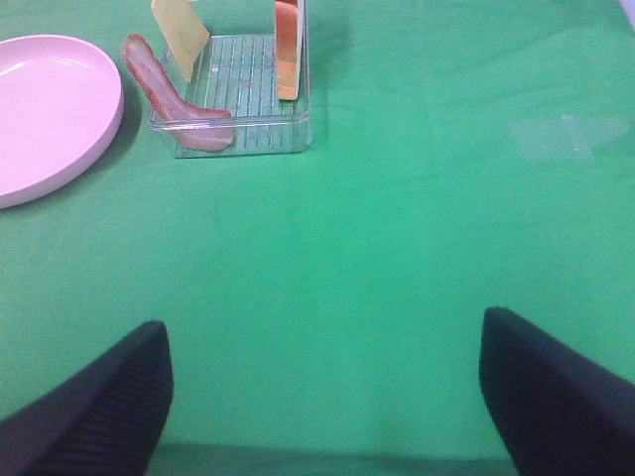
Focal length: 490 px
Please state the horizontal and vertical adjustment that aligns the gripper's axis with the yellow cheese slice at (x=184, y=30).
Options: right 118 mm / up 71 mm | left 118 mm / up 71 mm | left 118 mm / down 71 mm | right 118 mm / down 71 mm
=> left 118 mm / up 71 mm
Where is the bacon strip at (x=173, y=108) left-right relative to the gripper fingers, and how far?
Options: left 112 mm | right 112 mm
=> left 112 mm
How far away does the yellow cheese slice at (x=184, y=30) sit from the point where this was shot?
Options: 476 mm | 328 mm | 693 mm | 1008 mm
=> 476 mm
Along the approach vector, what's the offset from the TCP to the bacon strip at (x=173, y=108)?
Options: 317 mm | 629 mm | 446 mm
=> 317 mm
